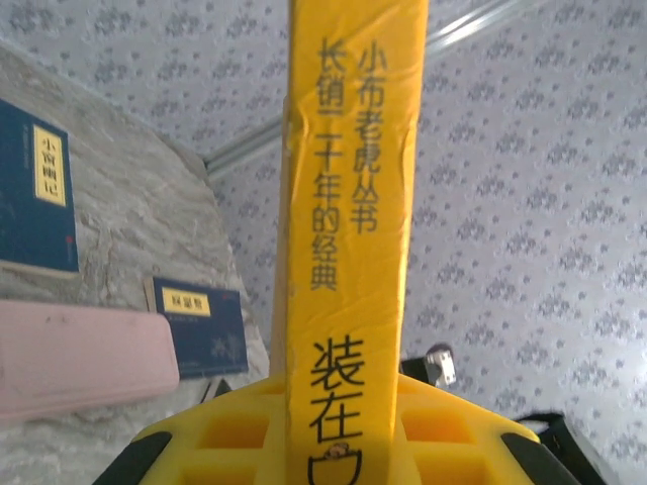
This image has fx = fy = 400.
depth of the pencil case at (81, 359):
35.0 cm
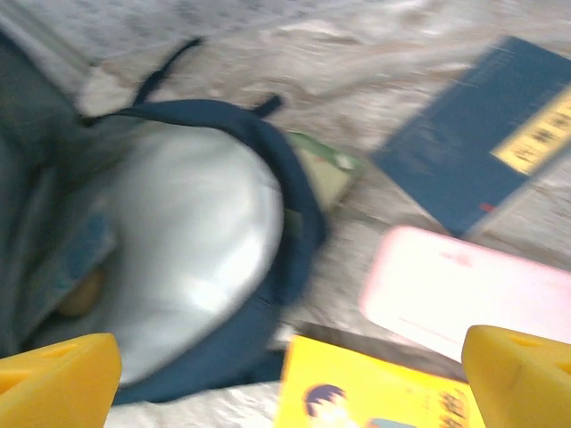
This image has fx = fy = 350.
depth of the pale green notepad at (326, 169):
38.6 cm
